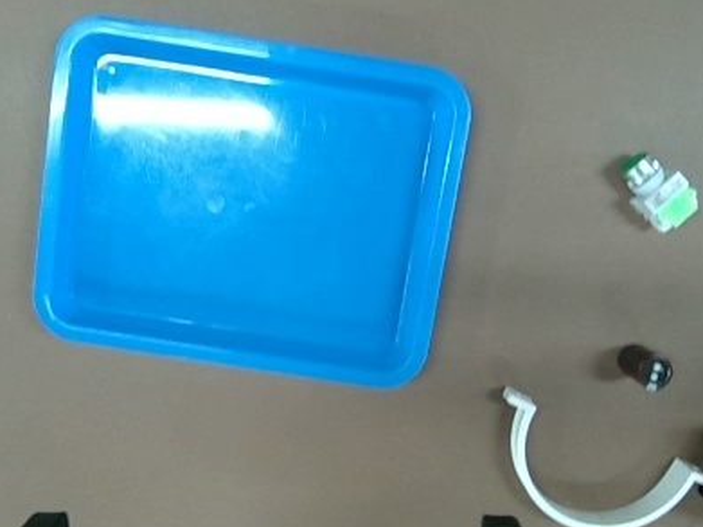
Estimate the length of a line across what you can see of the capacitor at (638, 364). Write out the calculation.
Actual size ~ 4.9 cm
Endpoints: (617, 352), (669, 381)
Apparent size = sqrt((669 - 617)**2 + (381 - 352)**2) = 60 px
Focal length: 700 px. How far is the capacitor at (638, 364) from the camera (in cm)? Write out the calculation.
Depth = focal length * actual size / apparent size = 700 * 4.9 / 60 = 57.2 cm
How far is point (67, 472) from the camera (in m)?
0.633
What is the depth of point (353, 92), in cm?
57.5
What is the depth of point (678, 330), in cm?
60.8
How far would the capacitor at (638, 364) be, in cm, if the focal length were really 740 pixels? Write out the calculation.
Depth = focal length * actual size / apparent size = 740 * 4.9 / 60 = 60.4 cm
